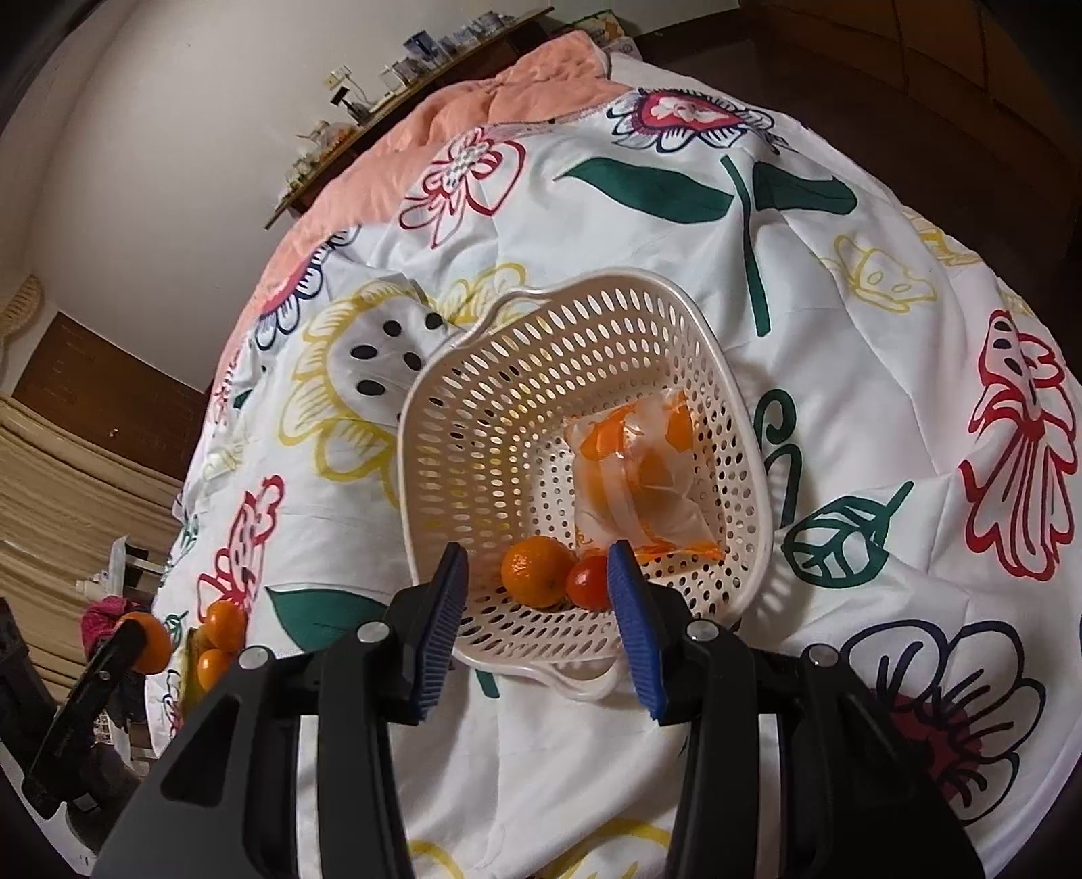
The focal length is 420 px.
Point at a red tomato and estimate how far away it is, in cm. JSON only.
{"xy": [589, 582], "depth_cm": 18.9}
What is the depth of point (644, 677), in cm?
7.4
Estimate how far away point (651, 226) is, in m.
0.24
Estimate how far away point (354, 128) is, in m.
1.77
